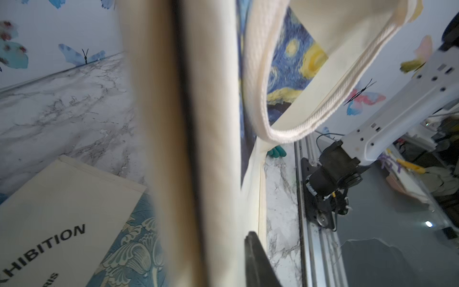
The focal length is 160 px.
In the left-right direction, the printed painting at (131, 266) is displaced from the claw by one hundred thirty-nine millimetres to the left.
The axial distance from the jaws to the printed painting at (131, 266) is sixty-six millimetres.
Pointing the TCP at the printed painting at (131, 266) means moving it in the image down.
